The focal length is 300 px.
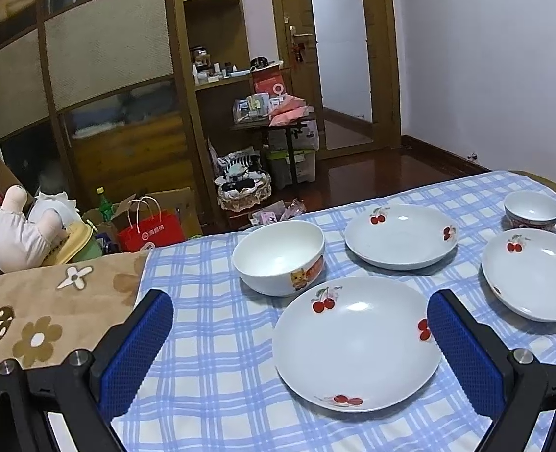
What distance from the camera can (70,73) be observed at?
1034mm

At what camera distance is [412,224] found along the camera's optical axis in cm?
49.9

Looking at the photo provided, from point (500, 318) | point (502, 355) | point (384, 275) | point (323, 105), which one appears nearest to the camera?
point (502, 355)

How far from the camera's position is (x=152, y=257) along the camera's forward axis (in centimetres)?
53.1

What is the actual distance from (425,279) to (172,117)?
131.5 centimetres

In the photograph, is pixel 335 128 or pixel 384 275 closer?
pixel 384 275

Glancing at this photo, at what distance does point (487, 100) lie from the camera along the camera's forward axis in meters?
1.29

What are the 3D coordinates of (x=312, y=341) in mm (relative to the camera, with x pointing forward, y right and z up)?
(337, 38, -137)

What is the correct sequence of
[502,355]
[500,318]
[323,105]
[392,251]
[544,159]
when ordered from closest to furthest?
1. [502,355]
2. [500,318]
3. [392,251]
4. [544,159]
5. [323,105]

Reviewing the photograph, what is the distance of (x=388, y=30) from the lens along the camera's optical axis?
1801mm

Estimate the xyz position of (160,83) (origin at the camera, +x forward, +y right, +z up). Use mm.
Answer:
(1243, -569, 662)

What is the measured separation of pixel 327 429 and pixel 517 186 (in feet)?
2.10

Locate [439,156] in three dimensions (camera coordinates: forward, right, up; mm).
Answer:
(1876, 1139, 479)

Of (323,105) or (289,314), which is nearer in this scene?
(289,314)

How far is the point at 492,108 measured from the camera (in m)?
1.28

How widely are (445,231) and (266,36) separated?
1.79 metres

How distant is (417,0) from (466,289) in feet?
6.97

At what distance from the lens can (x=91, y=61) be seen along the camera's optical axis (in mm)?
1043

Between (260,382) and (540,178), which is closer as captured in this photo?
(260,382)

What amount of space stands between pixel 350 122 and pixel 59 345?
2.23 m

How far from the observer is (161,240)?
1.04 meters

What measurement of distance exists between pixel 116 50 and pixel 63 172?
2.170 ft

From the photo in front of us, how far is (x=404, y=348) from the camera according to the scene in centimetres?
29.8
